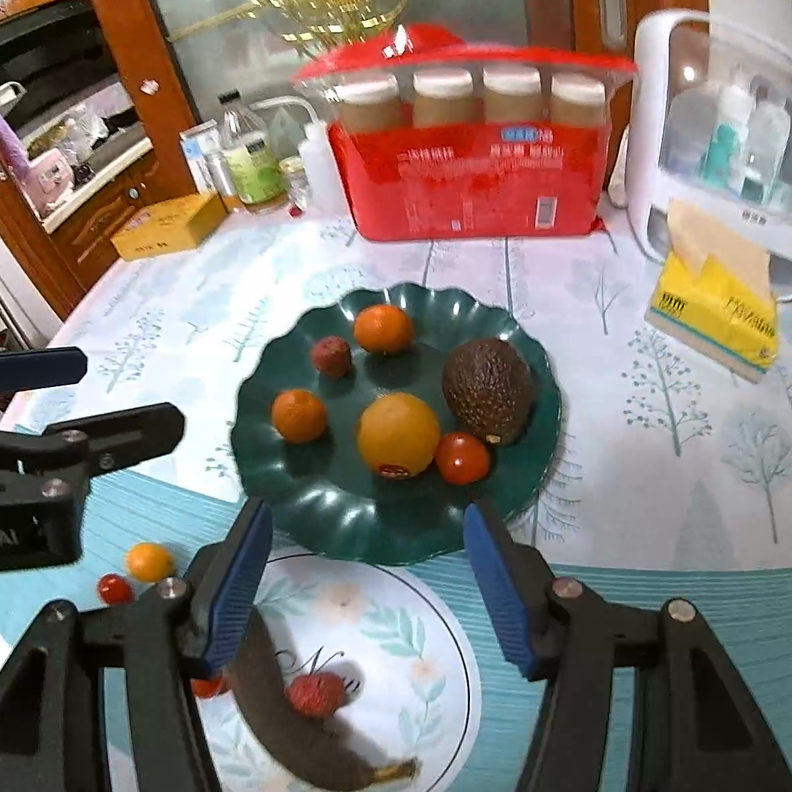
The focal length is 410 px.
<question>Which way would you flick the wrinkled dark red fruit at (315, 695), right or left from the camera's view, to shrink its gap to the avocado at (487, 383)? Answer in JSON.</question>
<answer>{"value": "right"}</answer>
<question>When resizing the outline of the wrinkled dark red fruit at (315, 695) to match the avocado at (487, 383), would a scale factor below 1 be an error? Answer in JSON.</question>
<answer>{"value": "yes"}</answer>
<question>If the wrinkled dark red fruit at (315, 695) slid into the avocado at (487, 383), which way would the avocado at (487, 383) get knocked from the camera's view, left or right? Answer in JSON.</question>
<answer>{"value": "right"}</answer>
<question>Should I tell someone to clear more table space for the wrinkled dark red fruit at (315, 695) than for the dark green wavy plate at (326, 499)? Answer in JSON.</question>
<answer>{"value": "no"}</answer>
